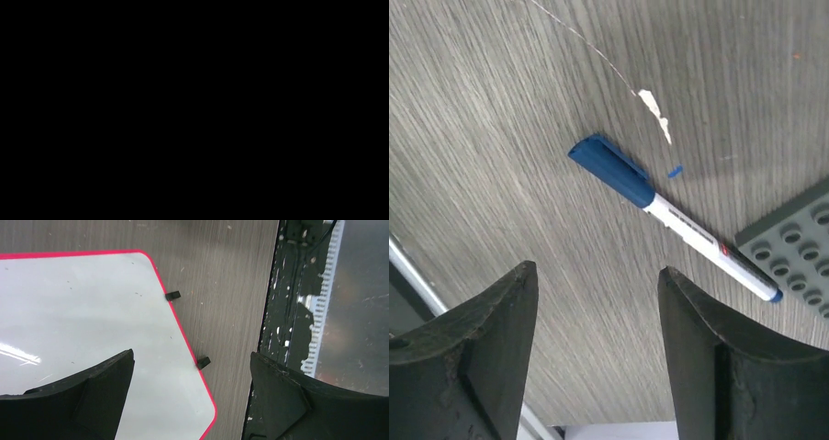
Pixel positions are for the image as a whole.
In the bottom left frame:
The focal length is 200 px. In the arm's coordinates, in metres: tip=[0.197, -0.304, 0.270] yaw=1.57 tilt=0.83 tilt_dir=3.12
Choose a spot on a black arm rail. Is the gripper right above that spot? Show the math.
Black arm rail: at (294, 311)
Going straight down, the gripper lands at: (189, 335)
Gap right in the image ≈ 0.216 m
Gap up in the image ≈ 0.048 m
Image right, in the arm's axes = (cos(yaw), sin(yaw)) = (cos(1.57), sin(1.57)) = (0.001, 1.000)
Image up, in the arm's axes = (-sin(yaw), cos(yaw)) = (-1.000, 0.001)
Move = gap right · image right + gap up · image up = 0.216 · (0.001, 1.000) + 0.048 · (-1.000, 0.001) = (-0.048, 0.216) m
Goal = tip + move = (0.197, -0.304) + (-0.048, 0.216) = (0.149, -0.088) m
Length of the move = √((-0.048)² + 0.216²) = 0.221 m
Lined up (within 0.02 m)? 0.221 ≥ 0.02, so no
